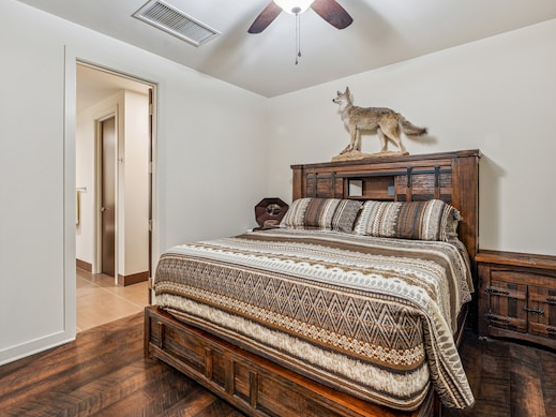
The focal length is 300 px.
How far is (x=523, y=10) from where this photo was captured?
230cm

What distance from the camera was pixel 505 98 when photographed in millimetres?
2639

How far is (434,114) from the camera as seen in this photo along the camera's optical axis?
3.00 metres

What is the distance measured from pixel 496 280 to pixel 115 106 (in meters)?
4.64

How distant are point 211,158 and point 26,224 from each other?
1.84 metres

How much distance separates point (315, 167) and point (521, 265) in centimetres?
213

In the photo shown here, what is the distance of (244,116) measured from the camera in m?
3.99

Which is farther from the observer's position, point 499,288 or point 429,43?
point 429,43

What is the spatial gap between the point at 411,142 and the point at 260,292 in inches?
97.5

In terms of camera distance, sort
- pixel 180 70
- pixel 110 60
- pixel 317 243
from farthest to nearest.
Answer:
pixel 180 70, pixel 110 60, pixel 317 243

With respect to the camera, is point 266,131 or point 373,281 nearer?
point 373,281

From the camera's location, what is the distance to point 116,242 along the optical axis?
4.01m

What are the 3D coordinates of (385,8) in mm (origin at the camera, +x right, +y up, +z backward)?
(803, 1501, -2255)

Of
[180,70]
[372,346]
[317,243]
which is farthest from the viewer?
[180,70]

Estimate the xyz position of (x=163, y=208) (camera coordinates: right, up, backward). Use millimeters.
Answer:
(-1158, 1, -3067)

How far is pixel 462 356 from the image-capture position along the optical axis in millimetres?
2159

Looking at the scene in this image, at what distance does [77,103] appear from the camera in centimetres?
437

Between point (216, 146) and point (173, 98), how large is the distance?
0.72 metres

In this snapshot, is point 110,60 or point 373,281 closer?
point 373,281

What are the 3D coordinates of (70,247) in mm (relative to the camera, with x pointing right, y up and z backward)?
(-1654, -306, -2421)

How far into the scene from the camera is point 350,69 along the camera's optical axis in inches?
131

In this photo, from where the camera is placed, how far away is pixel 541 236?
2.50m

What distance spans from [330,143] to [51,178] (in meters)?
2.84
